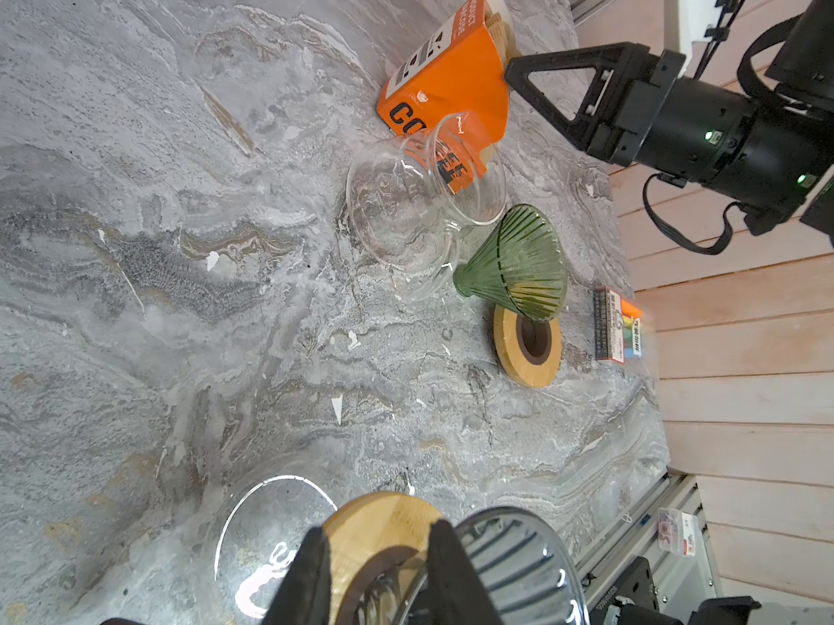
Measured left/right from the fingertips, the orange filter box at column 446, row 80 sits 2.3 inches to the right.
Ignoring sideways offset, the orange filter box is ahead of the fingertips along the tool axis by 12.8 inches.
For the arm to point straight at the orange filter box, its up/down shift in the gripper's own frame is 2.8 inches up.
